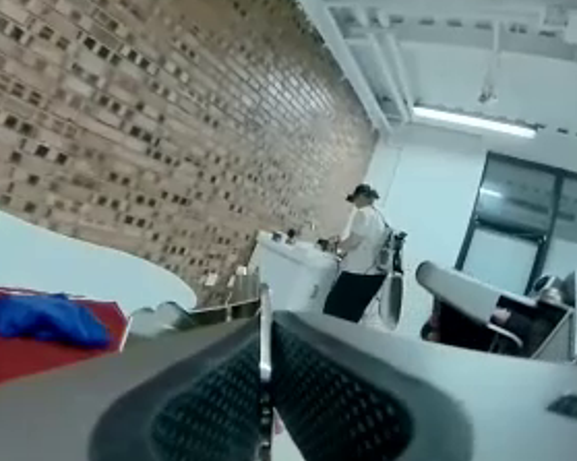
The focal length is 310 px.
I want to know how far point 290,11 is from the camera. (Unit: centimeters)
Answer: 199.1 cm
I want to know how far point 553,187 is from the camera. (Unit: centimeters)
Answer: 349.5 cm
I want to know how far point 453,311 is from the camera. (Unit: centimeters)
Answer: 27.7 cm
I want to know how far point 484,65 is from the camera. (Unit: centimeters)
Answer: 258.4 cm
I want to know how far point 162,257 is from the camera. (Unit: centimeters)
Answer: 196.5 cm
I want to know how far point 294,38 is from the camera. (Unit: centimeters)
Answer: 214.9 cm
